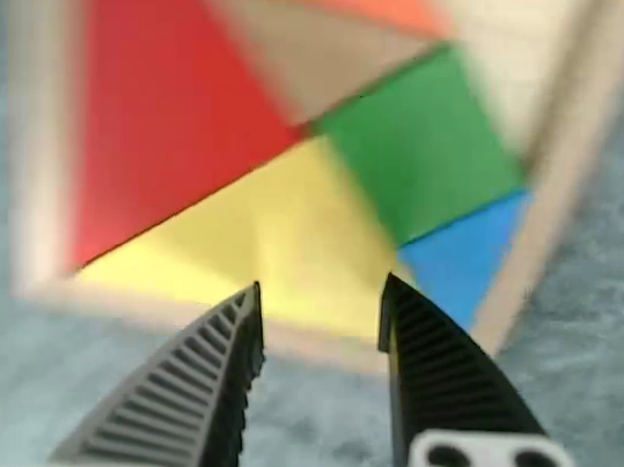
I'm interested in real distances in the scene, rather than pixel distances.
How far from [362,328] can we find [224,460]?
59mm

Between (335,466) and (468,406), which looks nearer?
(468,406)

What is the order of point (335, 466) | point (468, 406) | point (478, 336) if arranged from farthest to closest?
point (335, 466) → point (478, 336) → point (468, 406)

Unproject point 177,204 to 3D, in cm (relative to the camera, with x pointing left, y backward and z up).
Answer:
(3.2, -12.5, 0.7)

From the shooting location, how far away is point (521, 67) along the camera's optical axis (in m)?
0.117

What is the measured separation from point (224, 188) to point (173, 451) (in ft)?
0.202

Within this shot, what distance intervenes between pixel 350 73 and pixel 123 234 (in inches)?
2.61

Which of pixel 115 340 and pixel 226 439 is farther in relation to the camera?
pixel 115 340

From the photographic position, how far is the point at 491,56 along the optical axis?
0.116m

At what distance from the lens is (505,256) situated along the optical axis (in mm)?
129

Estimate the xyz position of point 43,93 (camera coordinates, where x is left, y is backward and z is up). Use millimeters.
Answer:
(59, -115, 31)

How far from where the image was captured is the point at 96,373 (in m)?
0.158

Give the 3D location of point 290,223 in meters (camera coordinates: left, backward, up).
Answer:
(0.005, -0.126, 0.002)

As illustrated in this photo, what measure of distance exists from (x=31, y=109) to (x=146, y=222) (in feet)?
0.124

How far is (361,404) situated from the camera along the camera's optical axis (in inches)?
6.32

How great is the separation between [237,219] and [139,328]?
0.167ft

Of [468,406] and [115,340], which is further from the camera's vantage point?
[115,340]

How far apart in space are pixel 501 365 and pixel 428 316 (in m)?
0.057

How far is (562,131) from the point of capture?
116 mm

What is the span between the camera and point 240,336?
10.6 cm

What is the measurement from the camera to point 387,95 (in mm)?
112

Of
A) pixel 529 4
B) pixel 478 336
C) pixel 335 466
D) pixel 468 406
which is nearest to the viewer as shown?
pixel 468 406

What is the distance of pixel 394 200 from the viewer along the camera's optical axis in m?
0.123
